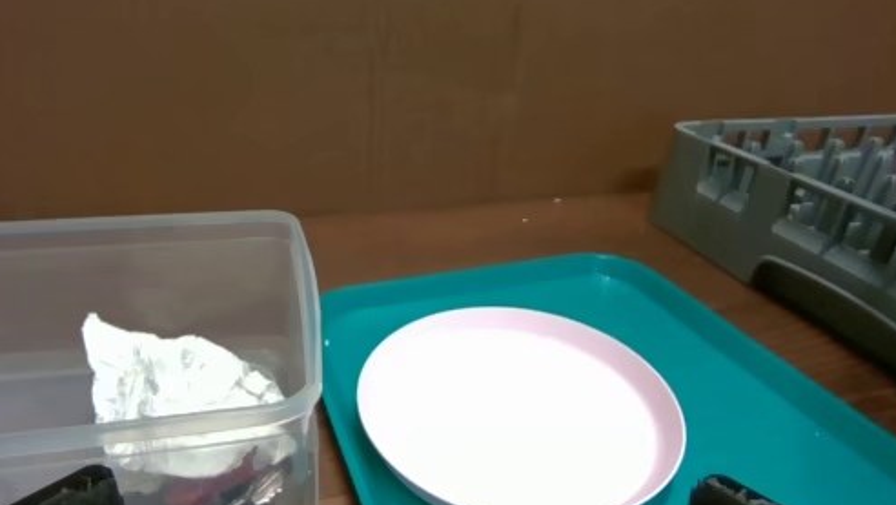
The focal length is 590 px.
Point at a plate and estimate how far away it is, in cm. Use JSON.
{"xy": [521, 414], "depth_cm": 35.8}
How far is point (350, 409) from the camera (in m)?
0.359
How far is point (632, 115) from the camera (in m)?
0.666
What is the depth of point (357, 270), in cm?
52.0
